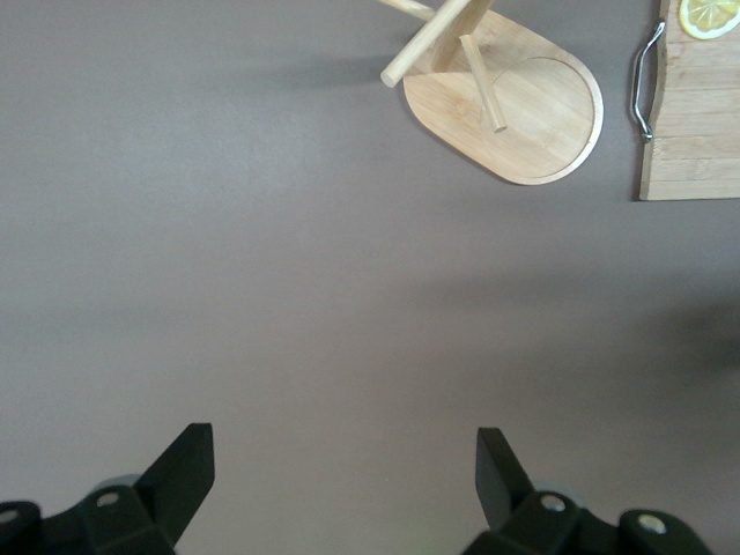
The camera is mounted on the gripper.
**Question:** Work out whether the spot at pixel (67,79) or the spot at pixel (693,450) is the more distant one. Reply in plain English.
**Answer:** Farther: the spot at pixel (693,450)

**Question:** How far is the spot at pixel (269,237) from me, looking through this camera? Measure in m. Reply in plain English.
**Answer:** It's about 0.514 m away.

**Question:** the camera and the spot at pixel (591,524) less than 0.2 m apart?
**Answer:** Yes

